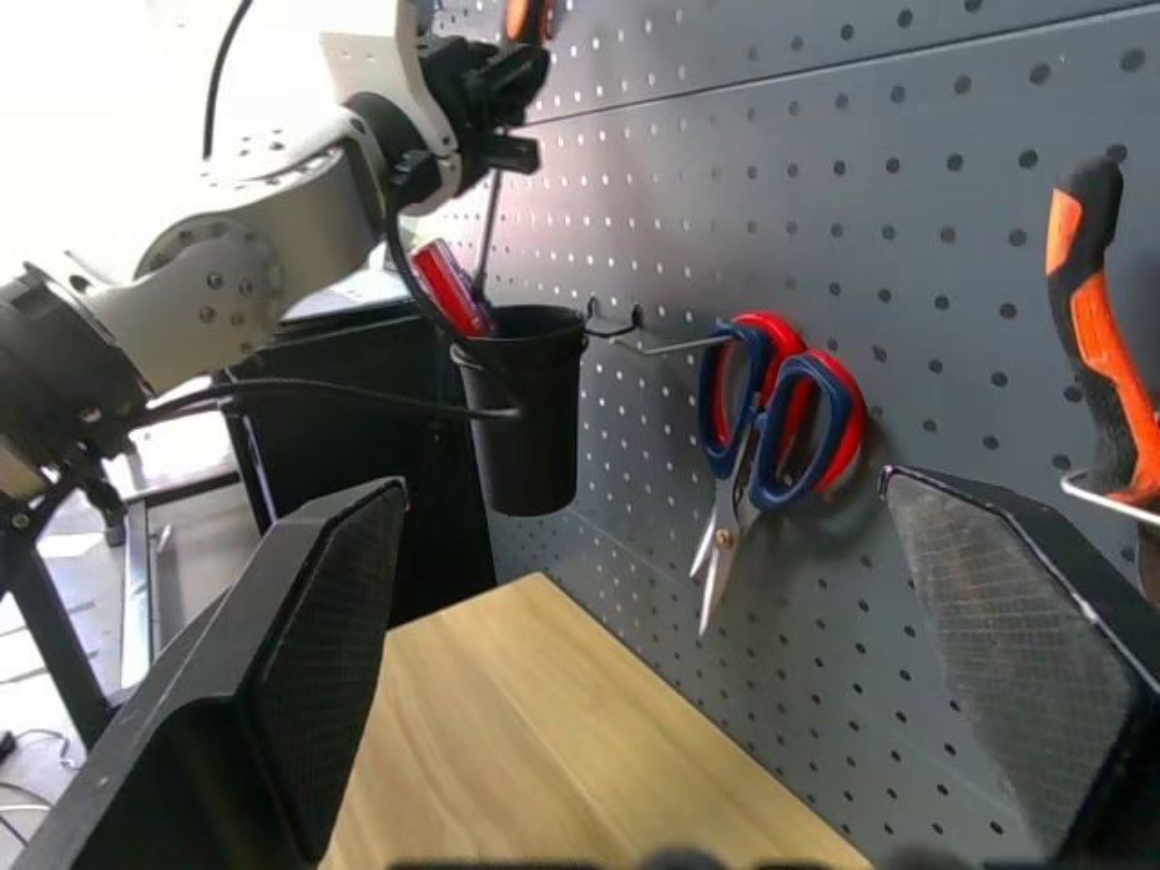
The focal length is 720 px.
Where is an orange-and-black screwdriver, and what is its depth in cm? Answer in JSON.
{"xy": [1084, 200], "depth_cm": 18.9}
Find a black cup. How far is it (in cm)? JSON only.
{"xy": [526, 454], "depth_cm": 42.6}
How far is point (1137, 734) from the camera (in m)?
0.06
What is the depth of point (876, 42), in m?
0.26
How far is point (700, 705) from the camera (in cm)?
48.4
